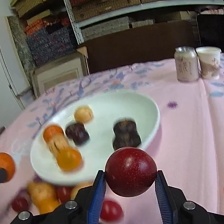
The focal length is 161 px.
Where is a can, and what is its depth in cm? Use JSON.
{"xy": [187, 63], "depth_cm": 37.6}
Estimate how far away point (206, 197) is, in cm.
16.4
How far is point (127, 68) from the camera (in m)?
0.605
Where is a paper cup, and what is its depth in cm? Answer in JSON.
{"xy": [208, 62], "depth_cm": 36.5}
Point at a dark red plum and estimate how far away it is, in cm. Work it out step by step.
Position in the image: (130, 174)
Edges: (111, 190), (147, 154)
Span in pixels = sqrt((147 - 111)^2 + (190 - 154)^2) = 51 px
Physical span ≈ 3.7 cm
Depth = focal length * physical span / span in pixels = 161 * 3.7 / 51 = 11.7 cm
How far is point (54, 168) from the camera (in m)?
0.255
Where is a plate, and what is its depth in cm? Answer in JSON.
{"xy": [143, 105], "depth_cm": 31.6}
